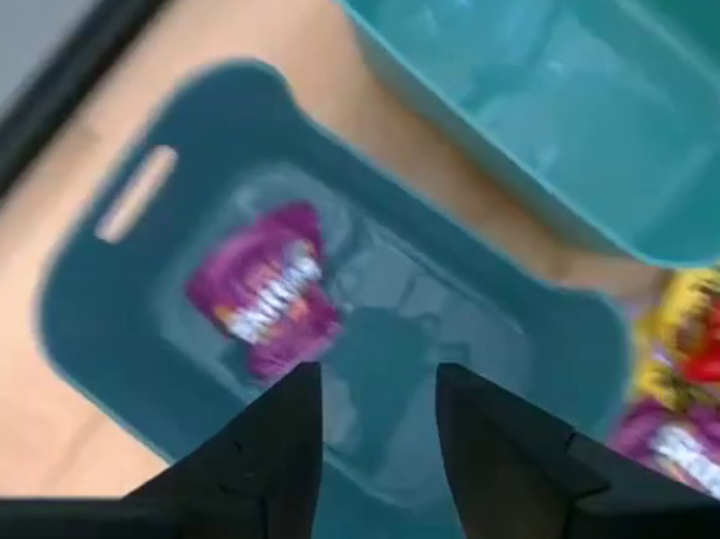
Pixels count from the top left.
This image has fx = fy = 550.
Q: From the gripper, is the purple candy packet seen at (685, 445) toward the left or right edge of the image?
a) left
b) right
A: b) right
Q: The dark teal bin seen at (439, 304) stays where it is. Does the light teal bin seen at (629, 95) need to move up or down in the image to get there?
a) up
b) down
A: b) down
Q: As seen in this image, should the gripper go down or up to line up with the purple candy packet seen at (685, 445)?
a) down
b) up
A: a) down
Q: If the gripper moves right, does it get farther from the light teal bin seen at (629, 95)?
a) Yes
b) No
A: b) No
